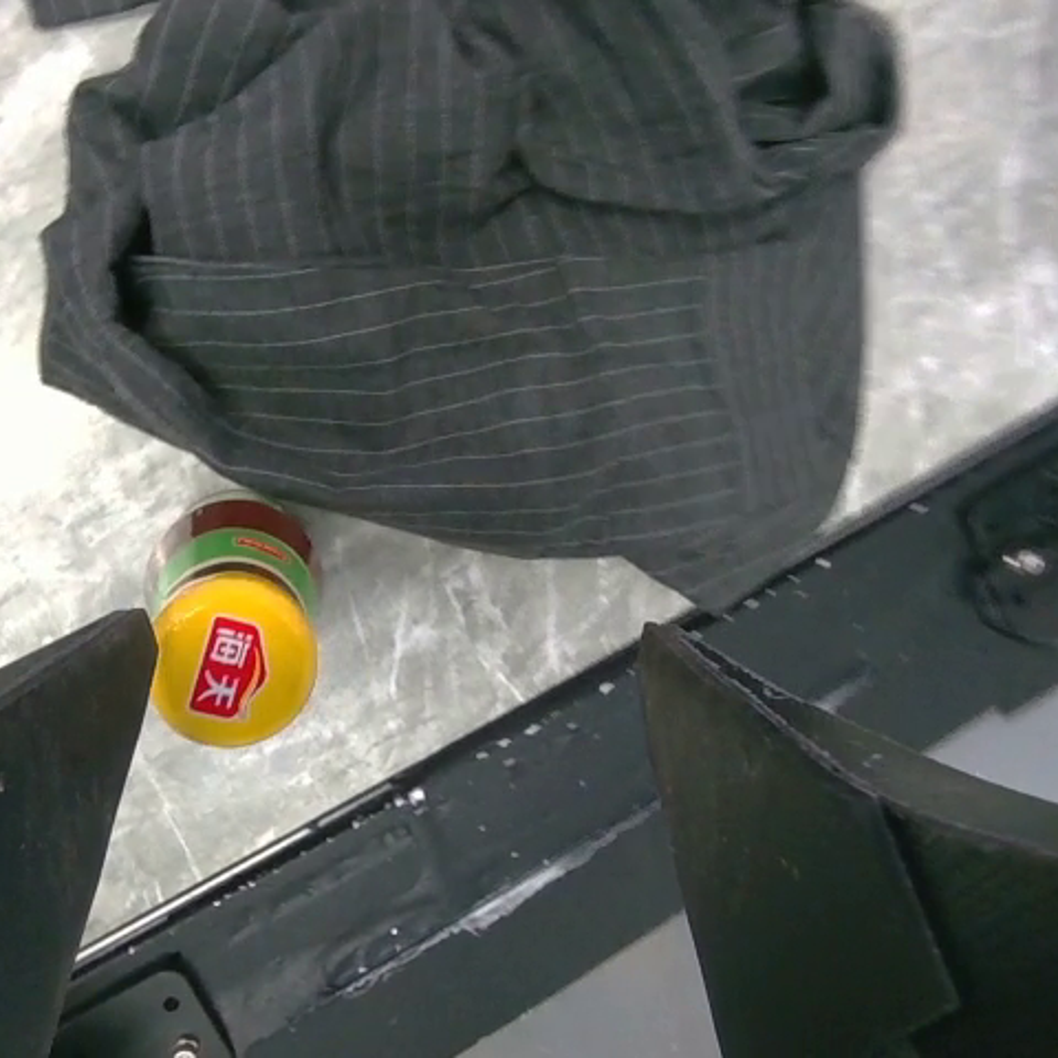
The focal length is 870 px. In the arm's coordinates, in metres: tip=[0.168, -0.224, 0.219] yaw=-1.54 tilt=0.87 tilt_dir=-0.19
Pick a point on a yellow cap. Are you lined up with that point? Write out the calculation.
Yellow cap: pixel (232, 666)
Going straight down, the gripper lands at: (290, 555)
Gap right in the picture ≈ -0.027 m
Gap up in the picture ≈ -0.008 m
Picture right, in the arm's axes = (cos(yaw), sin(yaw)) = (cos(-1.54), sin(-1.54)) = (0.031, -1.000)
Picture up, in the arm's axes = (-sin(yaw), cos(yaw)) = (1.000, 0.031)
Move = gap right * picture right + gap up * picture up = -0.027 * (0.031, -1.000) + (-0.008) * (1.000, 0.031) = (-0.009, 0.027) m
New position = tip + move = (0.168, -0.224) + (-0.009, 0.027) = (0.159, -0.197) m
Length of the move = sqrt((-0.009)^2 + 0.027^2) = 0.028 m
Lined up (within 0.02 m)? 0.028 >= 0.02, so no
